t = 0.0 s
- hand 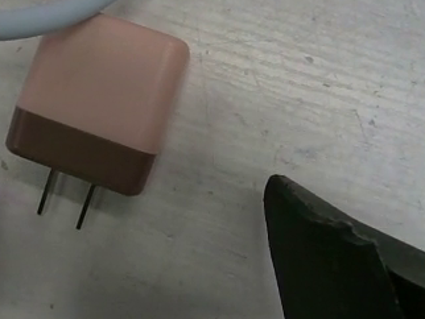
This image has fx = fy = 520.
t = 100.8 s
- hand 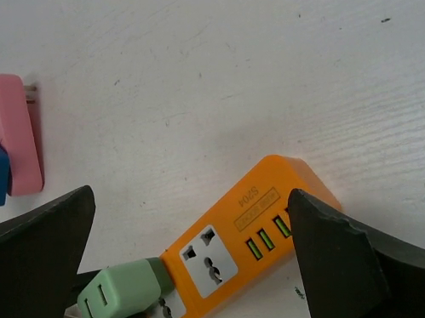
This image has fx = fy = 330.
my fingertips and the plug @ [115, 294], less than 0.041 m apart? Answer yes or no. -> no
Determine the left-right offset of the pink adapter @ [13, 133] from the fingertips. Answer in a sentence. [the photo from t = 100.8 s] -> The lateral shift required before the jaws line up with the pink adapter @ [13, 133] is 0.199 m left.
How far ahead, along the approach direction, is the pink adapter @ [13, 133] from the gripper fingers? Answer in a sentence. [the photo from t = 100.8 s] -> The along-axis distance from the fingertips to the pink adapter @ [13, 133] works out to 0.161 m.
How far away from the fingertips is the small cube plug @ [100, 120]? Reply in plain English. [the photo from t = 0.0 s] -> Distance from the fingertips to the small cube plug @ [100, 120]: 0.022 m.
